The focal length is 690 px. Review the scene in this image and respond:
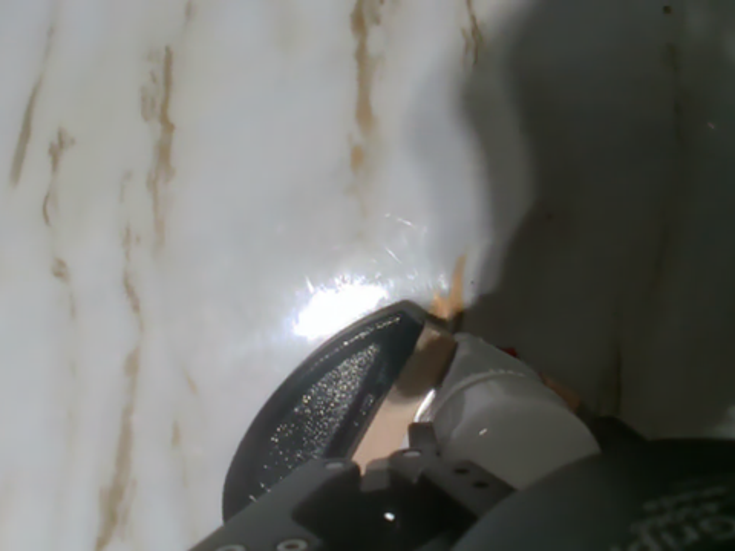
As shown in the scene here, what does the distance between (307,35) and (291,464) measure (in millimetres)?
185

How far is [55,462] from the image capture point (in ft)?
1.050

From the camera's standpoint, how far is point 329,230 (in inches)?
12.09

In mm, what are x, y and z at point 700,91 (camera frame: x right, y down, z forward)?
(143, -79, 294)

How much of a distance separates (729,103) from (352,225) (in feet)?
0.559

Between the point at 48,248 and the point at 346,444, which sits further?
the point at 48,248

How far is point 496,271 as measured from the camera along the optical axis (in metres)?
0.303

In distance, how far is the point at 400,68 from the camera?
30.2 cm

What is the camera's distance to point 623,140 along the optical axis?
29.7cm

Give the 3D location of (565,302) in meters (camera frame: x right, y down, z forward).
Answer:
(0.087, 0.012, 0.301)

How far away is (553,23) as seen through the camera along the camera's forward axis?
0.974 ft

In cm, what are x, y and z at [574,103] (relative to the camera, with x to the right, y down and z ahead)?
(9.0, -7.5, 29.8)

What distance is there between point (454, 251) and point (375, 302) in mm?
41

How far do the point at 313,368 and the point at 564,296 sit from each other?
11.4cm

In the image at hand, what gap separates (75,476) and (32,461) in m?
0.021

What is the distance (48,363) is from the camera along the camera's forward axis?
12.54 inches

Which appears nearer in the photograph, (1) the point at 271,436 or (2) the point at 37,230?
(1) the point at 271,436

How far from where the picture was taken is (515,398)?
19.5 centimetres

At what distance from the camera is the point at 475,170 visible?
0.990 ft

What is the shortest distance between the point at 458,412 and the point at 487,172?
0.133m

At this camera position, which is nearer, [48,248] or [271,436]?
[271,436]
